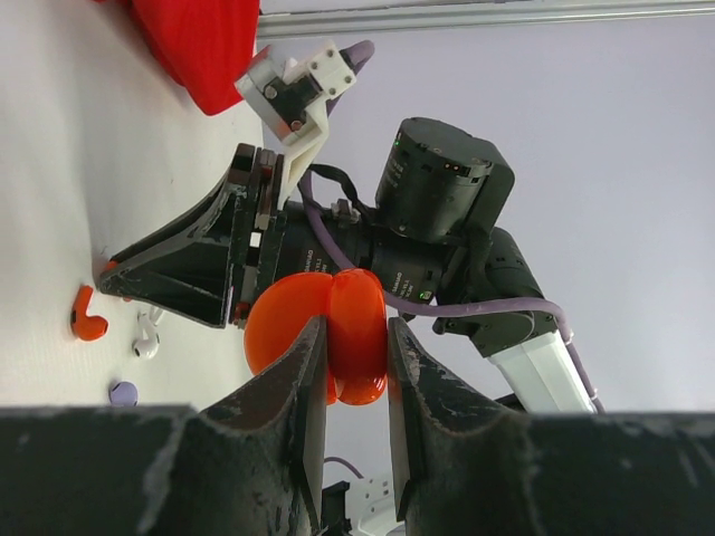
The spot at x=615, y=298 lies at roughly 86.9 centimeters from the camera.
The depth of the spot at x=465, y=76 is 81.4 centimeters.
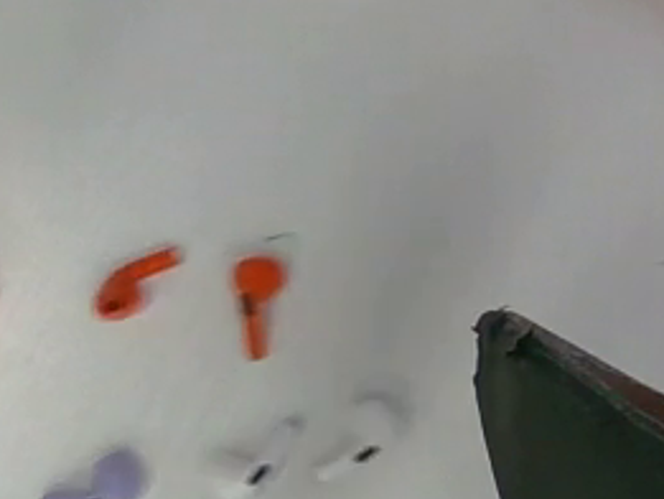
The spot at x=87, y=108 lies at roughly 31.6 centimeters from the camera.
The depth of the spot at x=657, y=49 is 33.1 centimeters.
